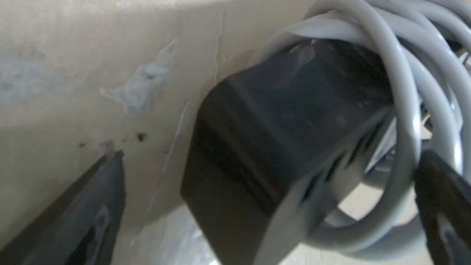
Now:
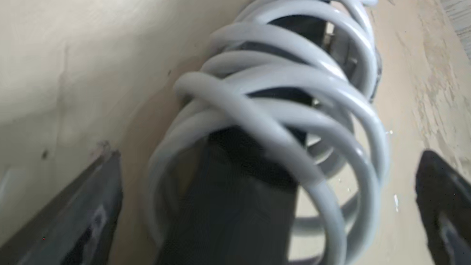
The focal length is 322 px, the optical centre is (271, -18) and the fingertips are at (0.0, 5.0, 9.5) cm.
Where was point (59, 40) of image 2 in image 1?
[220, 6]
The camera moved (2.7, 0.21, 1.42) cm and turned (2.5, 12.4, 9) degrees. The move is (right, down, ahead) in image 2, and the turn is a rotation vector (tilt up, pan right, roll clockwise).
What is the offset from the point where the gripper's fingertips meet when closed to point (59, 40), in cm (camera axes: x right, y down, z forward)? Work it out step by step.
Match in image 1: (220, 6)
Lens distortion: small
With the camera's turn undone = (220, 6) rotated by (-2.5, -12.4, -9) degrees = (151, 36)
Parallax in x = 151 − 59 = 92 px
Pixels from centre = 151 − 271 = -120 px
Depth = (focal length × move right − pixels from centre × move ahead) ÷ parallax = (322 × 2.7 − (-120) × 1.42) ÷ 92 = (869.4 − (-170.4)) ÷ 92 = 1039.8 ÷ 92 = 11.3 cm
Right of the camera = (x − centre x) × depth ÷ focal length = (59 − 271) × 11.3 ÷ 322 = -7.4 cm
Down from the camera = (y − centre y) × depth ÷ focal length = (40 − (-18)) × 11.3 ÷ 322 = 2.0 cm
Offset = (right, down, depth) − fingertips = (-7.4, 2.0, 11.3) − (0.0, 5.0, 9.5) = (-7.4, -3.0, 1.8) cm
If I closed now, would that point be between the fingertips? no
